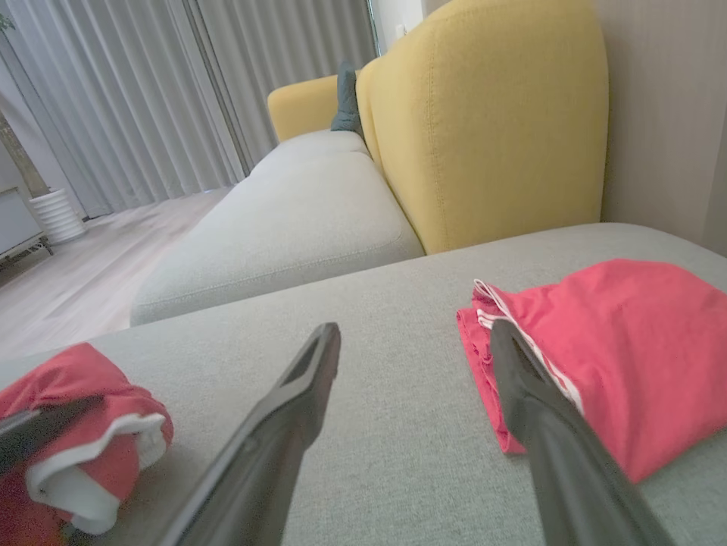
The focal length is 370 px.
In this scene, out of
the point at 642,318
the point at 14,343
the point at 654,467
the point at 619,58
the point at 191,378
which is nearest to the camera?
the point at 654,467

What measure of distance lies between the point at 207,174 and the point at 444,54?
12.151 ft

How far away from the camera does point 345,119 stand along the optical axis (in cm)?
239.8

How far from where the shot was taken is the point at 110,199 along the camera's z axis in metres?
3.881

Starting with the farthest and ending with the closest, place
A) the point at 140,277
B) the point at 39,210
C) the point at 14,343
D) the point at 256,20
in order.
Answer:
the point at 256,20
the point at 39,210
the point at 140,277
the point at 14,343

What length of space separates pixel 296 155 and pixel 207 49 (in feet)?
7.421

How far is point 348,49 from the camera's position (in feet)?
11.383

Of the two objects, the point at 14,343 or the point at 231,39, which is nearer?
the point at 14,343

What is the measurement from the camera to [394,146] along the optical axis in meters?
0.869

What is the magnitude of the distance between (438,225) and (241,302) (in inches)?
13.41

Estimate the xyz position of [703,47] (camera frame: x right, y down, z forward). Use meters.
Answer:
(0.399, -0.269, 0.397)

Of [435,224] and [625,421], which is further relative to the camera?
[435,224]

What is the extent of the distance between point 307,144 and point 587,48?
1.812 meters

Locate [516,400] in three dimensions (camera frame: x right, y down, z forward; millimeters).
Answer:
(34, 29, 78)

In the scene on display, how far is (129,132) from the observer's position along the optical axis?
3657 millimetres

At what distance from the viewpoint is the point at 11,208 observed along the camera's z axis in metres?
2.665

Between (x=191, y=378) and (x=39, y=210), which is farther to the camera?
(x=39, y=210)

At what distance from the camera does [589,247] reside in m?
0.425

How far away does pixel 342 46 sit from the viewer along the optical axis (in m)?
3.460

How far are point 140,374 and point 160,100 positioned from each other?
3.879 metres

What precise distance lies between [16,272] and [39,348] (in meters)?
1.616

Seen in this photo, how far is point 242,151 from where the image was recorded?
3.768 meters

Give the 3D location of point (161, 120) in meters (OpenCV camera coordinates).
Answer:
(-1.782, -1.351, 3.623)
